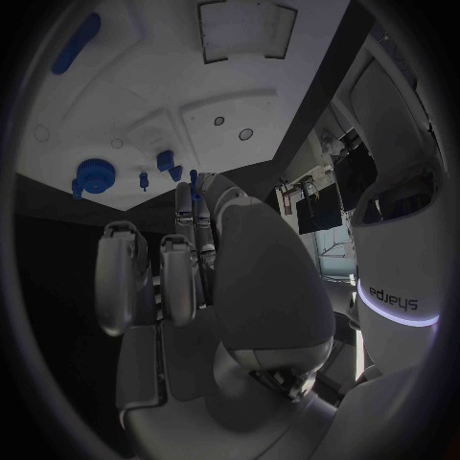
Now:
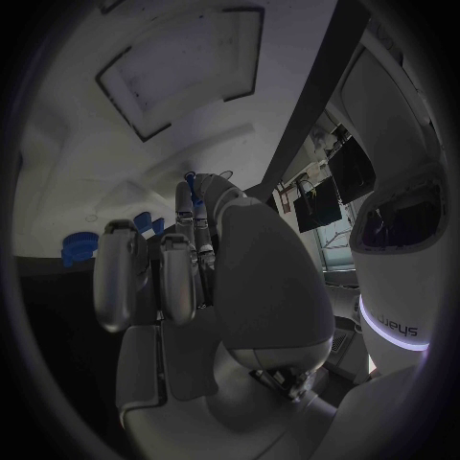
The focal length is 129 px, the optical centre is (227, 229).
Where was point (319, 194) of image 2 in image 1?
[322, 198]
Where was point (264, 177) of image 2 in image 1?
[275, 154]
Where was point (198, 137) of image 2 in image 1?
[235, 86]
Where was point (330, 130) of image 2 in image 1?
[338, 136]
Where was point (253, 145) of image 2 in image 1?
[274, 110]
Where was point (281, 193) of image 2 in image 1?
[284, 194]
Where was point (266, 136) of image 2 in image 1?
[285, 106]
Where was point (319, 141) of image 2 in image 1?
[327, 145]
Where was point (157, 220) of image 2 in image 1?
[176, 167]
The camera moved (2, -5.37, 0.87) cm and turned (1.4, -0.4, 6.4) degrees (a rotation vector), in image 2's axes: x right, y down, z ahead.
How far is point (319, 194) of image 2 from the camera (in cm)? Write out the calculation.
Same point in image 1: (322, 198)
Lens distortion: too large to triangulate
Depth ≈ 112.1 cm
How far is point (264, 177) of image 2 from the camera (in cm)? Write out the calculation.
Same point in image 1: (275, 154)
Lens distortion: too large to triangulate
Depth ≈ 25.1 cm
